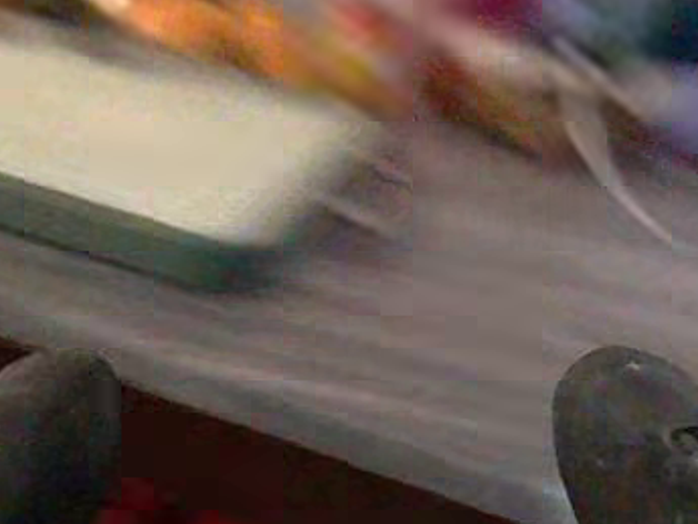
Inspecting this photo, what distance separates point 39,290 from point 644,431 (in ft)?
0.616

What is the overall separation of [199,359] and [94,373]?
0.126m

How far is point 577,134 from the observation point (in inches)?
21.24

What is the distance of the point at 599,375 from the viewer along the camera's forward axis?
0.300 feet

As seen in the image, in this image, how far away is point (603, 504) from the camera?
0.083 metres

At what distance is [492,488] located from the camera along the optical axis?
8.06 inches

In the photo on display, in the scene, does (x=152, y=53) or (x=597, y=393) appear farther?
(x=152, y=53)

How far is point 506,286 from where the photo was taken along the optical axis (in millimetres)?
314

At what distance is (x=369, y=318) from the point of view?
259mm

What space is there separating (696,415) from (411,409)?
14.1 centimetres

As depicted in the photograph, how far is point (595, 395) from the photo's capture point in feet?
0.292

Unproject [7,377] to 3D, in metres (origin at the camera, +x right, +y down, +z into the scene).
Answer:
(-0.035, 0.012, 0.081)

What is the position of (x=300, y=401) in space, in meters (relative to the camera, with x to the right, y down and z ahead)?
(-0.013, 0.036, 0.208)

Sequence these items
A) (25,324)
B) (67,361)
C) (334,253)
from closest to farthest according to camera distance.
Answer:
1. (67,361)
2. (25,324)
3. (334,253)

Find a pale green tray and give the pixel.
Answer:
[21, 116]

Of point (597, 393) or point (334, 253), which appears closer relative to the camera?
point (597, 393)

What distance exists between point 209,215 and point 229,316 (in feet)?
0.126

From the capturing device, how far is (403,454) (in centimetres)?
20.6
